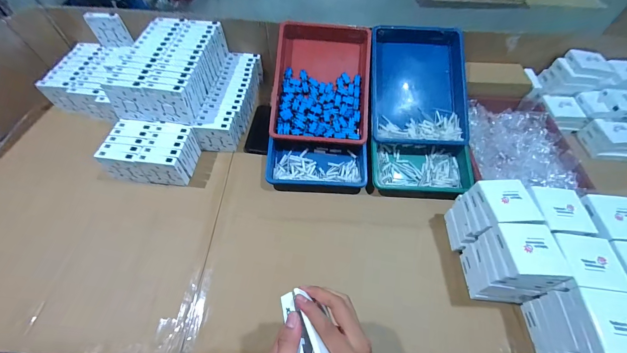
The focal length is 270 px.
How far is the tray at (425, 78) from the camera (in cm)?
68.3
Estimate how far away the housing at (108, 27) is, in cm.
73.1
